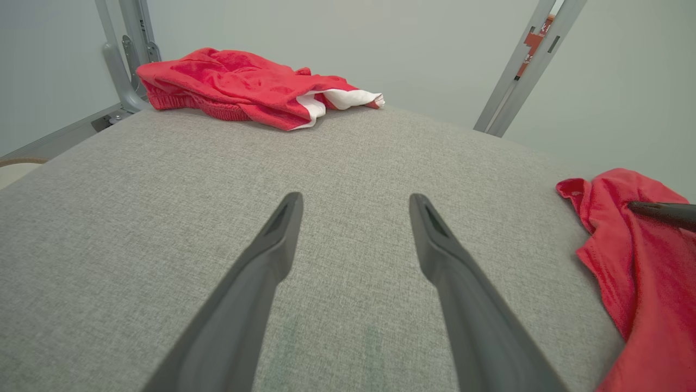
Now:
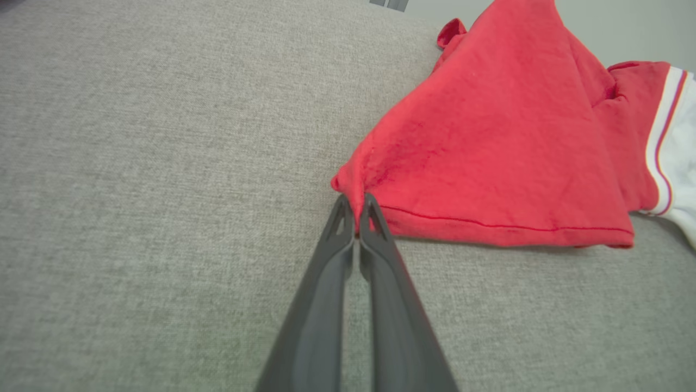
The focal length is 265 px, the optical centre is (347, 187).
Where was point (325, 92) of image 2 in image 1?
[488, 196]
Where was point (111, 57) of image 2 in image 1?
[376, 162]
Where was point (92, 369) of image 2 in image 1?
[410, 309]
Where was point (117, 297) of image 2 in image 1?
[414, 279]
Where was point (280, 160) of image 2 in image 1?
[474, 231]
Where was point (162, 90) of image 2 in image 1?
[406, 183]
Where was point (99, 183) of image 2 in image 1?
[393, 225]
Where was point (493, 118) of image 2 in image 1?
[602, 228]
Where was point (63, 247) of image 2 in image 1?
[385, 251]
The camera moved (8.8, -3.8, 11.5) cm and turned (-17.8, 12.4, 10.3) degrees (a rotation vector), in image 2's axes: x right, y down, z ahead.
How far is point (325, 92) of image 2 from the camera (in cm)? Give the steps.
Match in image 1: (488, 196)
Lens distortion: small
Without the rotation = (488, 196) rotated by (17.8, -12.4, -10.3) degrees = (418, 95)
Parallax in x = 418 - 325 = 93 px
Pixels from centre = 418 - 347 = 71 px
Depth = (focal length × move right - pixels from centre × move ahead) / parallax = (265 × 8.8 - 71 × 11.5) / 93 = (2332 - 816.5) / 93 = 1515.5 / 93 = 16.3 cm
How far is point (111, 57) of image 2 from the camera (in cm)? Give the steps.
Match in image 1: (376, 162)
Lens distortion: too large to triangulate
Depth ≈ 13.7 cm
